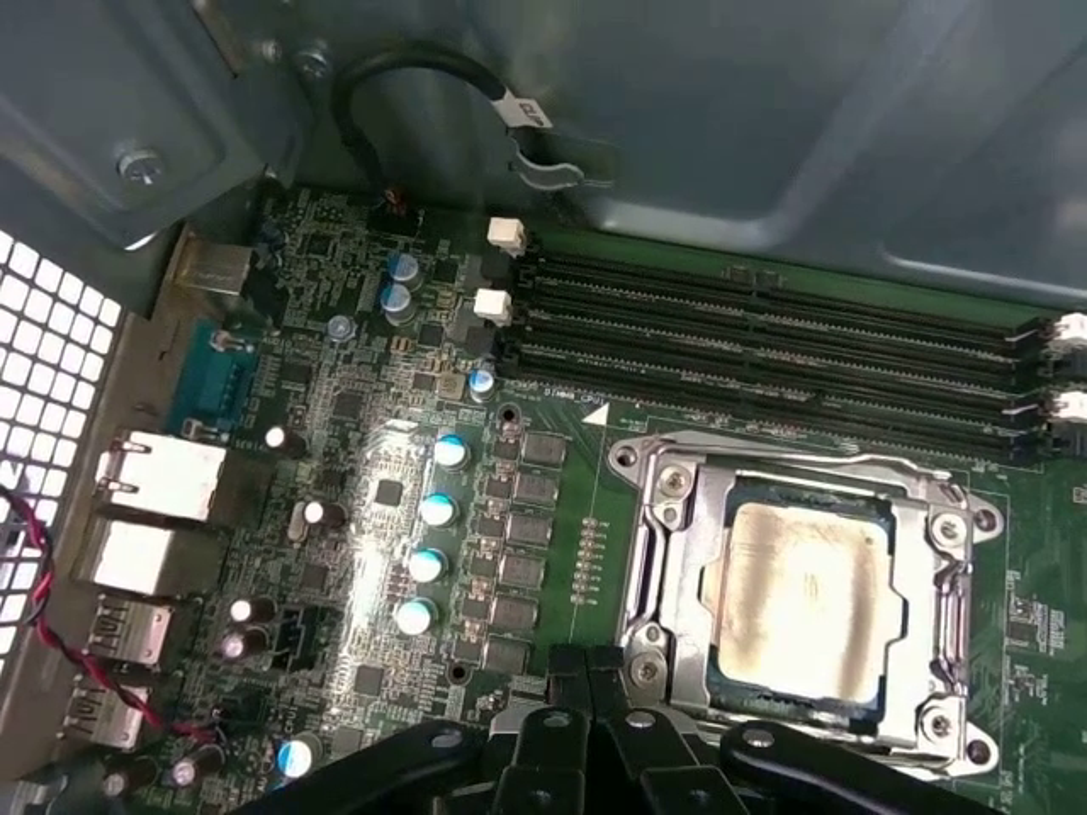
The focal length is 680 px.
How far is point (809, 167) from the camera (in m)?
0.154
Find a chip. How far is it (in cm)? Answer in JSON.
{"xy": [546, 449], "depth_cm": 17.0}
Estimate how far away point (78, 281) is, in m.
0.133
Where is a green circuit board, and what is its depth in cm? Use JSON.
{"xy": [371, 399], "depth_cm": 18.0}
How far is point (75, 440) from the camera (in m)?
0.139
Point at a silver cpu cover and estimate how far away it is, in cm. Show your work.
Location: (799, 581)
Opposite edges: (628, 581), (966, 624)
Size in pixels = √((966 - 628)² + (624 - 581)²) = 341 px
True size ≈ 8.3 cm
Distance from the camera = focal length · true size / size in pixels = 680 · 8.3 / 341 = 16.6 cm
